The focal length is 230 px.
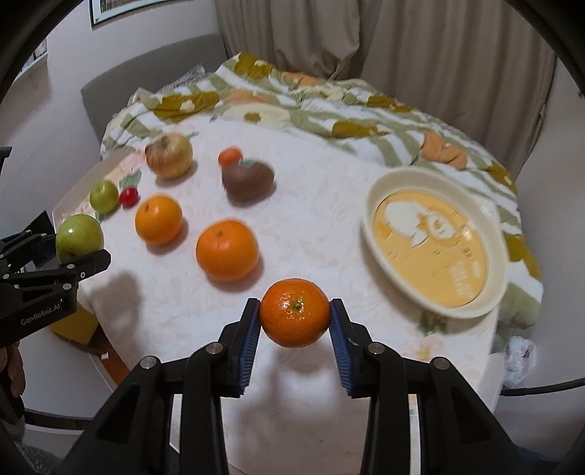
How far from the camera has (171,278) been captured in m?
0.206

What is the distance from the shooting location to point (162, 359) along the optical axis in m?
0.160

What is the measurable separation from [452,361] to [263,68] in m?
1.280

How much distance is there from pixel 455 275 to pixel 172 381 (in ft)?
0.852

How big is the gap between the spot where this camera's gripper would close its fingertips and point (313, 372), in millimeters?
72

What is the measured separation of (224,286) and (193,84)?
1.258 metres

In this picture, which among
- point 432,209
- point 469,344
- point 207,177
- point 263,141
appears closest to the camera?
point 469,344

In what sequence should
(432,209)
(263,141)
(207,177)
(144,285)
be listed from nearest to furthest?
(144,285), (432,209), (207,177), (263,141)

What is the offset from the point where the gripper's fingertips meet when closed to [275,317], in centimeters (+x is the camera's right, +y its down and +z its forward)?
(-1.0, -0.4, -2.6)

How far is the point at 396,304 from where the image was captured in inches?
7.54

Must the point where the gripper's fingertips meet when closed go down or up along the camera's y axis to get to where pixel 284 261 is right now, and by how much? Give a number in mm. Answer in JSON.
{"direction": "up", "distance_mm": 25}

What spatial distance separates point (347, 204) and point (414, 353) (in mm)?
180

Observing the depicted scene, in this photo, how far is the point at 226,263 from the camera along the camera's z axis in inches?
6.95

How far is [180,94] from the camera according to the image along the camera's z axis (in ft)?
2.713

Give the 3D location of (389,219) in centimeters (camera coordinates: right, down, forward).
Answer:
(11.0, -3.5, 23.9)

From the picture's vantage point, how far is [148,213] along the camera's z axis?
0.197 meters

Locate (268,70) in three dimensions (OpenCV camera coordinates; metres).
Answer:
(-0.125, -0.894, 0.853)

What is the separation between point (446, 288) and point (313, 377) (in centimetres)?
15.9

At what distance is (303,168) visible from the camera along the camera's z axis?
297 mm

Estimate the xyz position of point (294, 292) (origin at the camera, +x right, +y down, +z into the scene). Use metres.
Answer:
(0.001, 0.021, 0.108)

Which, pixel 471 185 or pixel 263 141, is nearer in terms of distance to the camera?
pixel 263 141

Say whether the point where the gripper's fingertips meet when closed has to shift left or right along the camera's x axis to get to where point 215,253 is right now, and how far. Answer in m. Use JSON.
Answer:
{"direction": "left", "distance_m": 0.065}

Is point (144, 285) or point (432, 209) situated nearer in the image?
point (144, 285)

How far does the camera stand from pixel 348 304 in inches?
7.62

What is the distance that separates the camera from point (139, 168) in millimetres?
323

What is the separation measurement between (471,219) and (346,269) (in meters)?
0.202

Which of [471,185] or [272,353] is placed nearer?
[272,353]
